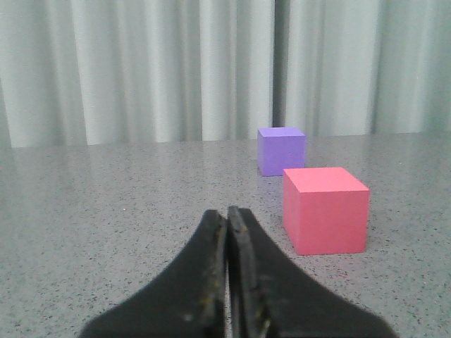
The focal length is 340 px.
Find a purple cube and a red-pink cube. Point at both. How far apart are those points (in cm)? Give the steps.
Purple cube: pixel (281, 149), depth ≈ 49.7 cm
Red-pink cube: pixel (325, 208), depth ≈ 29.7 cm
Gap in the image plane ≈ 5.3 cm
Depth gap = 49.7 - 29.7 = 20.0 cm
Total distance = √(gap in the image plane² + depth gap²) = √(5.3² + 20.0²) = 20.7 cm
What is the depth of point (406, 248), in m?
0.318
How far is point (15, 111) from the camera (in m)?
0.677
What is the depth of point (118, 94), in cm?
70.9
